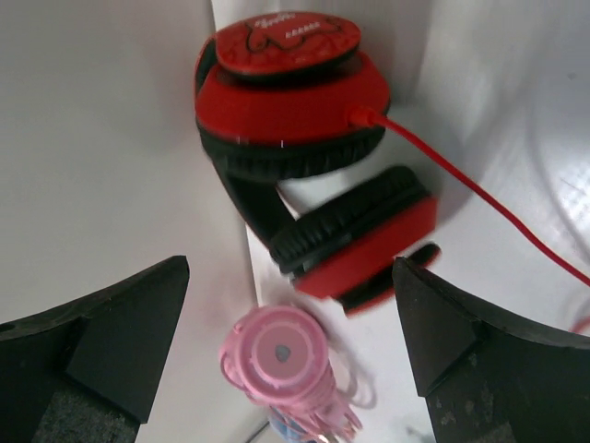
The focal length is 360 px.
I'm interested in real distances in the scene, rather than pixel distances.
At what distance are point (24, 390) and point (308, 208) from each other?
24.1cm

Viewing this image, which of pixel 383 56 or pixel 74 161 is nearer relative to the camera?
pixel 383 56

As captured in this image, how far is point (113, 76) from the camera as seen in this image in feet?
0.707

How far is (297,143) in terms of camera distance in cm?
13.3

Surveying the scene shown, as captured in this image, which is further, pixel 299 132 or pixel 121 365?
pixel 299 132

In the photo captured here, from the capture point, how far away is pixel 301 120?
0.438 ft

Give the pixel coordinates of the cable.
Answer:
(468, 185)

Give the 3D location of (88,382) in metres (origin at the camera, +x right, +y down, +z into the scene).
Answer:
(-0.049, 0.037, 0.082)

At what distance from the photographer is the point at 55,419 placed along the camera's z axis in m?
0.073

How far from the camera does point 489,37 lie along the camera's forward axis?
0.136m

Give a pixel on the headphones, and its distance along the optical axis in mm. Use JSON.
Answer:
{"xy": [293, 102], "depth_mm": 135}

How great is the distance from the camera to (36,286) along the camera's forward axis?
0.815ft

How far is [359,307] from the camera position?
0.603 ft

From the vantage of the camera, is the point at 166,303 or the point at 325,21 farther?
the point at 325,21

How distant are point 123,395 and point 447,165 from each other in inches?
5.69

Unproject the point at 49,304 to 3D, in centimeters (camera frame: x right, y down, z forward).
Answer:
(-18.7, 6.3, 26.4)

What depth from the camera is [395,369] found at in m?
0.349

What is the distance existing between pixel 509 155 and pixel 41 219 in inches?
10.48

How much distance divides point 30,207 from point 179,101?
0.117m
